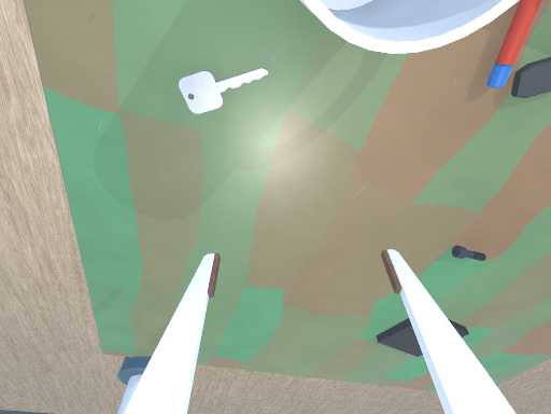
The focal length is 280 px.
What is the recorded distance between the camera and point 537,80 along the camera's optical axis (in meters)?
0.172

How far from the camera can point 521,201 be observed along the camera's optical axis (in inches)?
9.57

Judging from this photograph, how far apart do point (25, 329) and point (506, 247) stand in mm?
2746

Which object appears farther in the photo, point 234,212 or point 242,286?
point 242,286

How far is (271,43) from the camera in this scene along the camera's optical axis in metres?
0.166

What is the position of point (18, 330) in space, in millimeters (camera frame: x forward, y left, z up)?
(1982, 1823, -875)

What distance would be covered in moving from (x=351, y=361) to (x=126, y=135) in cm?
45.9

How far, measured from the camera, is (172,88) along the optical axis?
0.182m

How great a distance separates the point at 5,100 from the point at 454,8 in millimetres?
1349

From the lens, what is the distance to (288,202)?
0.243 meters

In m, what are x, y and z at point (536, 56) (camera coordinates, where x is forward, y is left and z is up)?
(0.171, -0.160, 0.092)

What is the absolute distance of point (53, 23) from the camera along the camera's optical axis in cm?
15.9

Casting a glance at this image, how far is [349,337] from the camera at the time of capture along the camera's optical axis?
40.3cm

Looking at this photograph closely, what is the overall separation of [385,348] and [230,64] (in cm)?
44.2

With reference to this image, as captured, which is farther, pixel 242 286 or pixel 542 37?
pixel 242 286

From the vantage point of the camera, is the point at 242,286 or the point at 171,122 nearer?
the point at 171,122

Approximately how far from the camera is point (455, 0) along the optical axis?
0.090 m

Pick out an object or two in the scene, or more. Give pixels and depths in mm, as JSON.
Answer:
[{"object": "key", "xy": [212, 87], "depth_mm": 178}, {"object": "bolt", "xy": [465, 252], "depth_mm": 270}]
